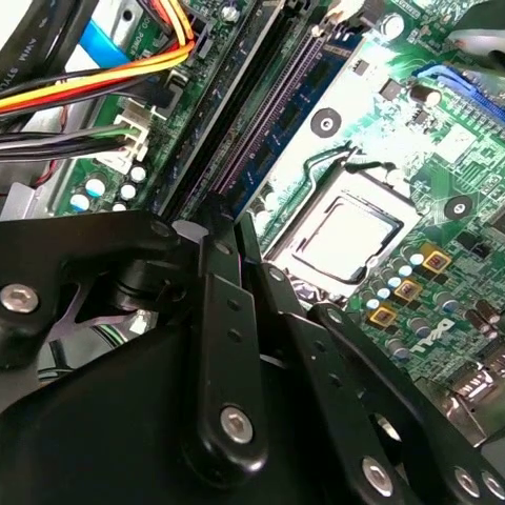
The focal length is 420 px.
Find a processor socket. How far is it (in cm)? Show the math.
Pixel: (356, 220)
Edges: (310, 282), (382, 185)
Size in the image = √((382 - 310)² + (282 - 185)²) = 121 px
Physical size ≈ 5.3 cm
Distance from the camera = focal length · physical size / size in the image = 420 · 5.3 / 121 = 18.4 cm
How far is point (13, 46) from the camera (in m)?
0.099
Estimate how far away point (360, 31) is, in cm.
13.3
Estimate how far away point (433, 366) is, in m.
0.234
